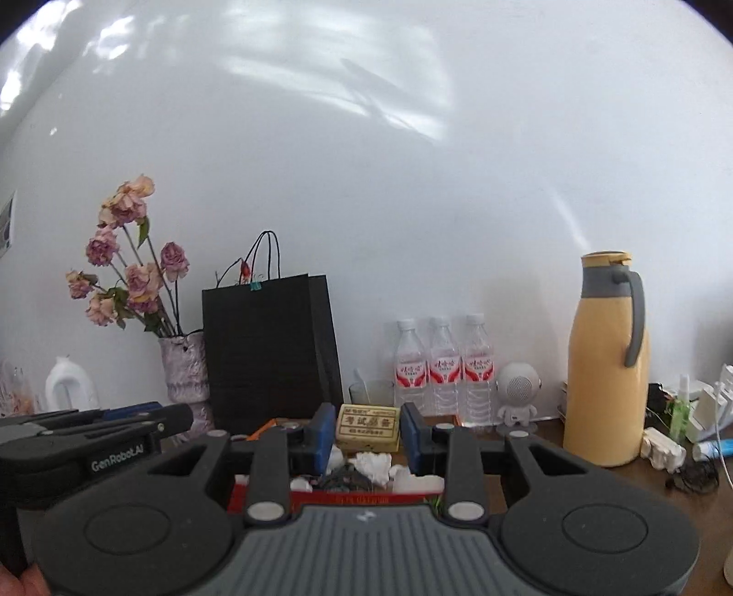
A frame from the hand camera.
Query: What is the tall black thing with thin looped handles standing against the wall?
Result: It's a black paper shopping bag.
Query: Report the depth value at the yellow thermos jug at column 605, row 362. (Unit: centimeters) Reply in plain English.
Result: 38.6 cm.
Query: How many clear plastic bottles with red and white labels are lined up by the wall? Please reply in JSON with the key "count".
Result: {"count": 3}
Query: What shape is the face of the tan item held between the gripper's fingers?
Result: Roughly rectangular
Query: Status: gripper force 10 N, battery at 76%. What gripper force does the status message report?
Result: The reported gripper force is 10 N.
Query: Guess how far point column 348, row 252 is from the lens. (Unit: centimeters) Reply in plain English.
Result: 65.3 cm.
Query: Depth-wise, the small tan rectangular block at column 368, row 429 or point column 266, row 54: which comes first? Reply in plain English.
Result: The small tan rectangular block at column 368, row 429 is closer to the camera.
